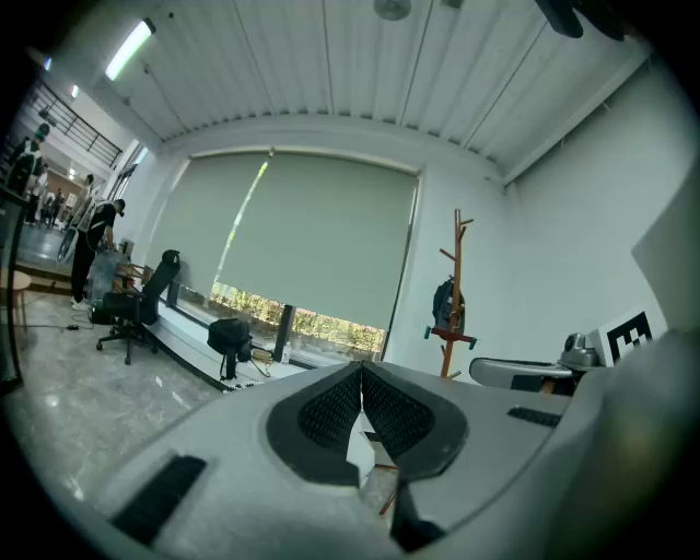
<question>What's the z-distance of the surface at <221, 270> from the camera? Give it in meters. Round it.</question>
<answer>~1.4 meters.</answer>
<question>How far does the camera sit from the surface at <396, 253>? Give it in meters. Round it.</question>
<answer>~1.4 meters.</answer>
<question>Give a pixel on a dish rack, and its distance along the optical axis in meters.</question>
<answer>There isn't a dish rack in this view.</answer>
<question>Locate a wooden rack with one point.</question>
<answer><456, 286></answer>
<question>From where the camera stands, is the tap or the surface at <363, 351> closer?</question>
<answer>I don't see the tap anywhere in the frame.</answer>
